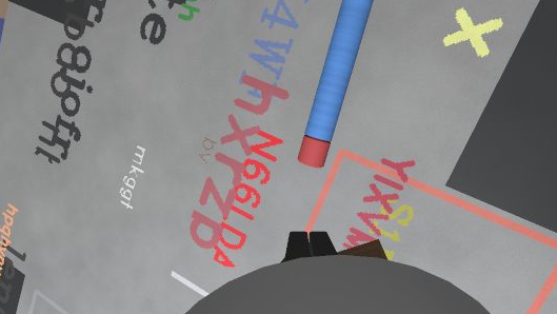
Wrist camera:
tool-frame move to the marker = Right by 1.5cm, then up by 8.2cm, then forward by 2.4cm
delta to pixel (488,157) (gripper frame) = Right by 8.1cm, then up by 4.0cm, then forward by 1.2cm
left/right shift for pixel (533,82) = Right by 9.5cm
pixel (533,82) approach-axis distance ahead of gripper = 1.2cm
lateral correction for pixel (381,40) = Right by 3.6cm
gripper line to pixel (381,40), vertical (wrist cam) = Up by 9.2cm
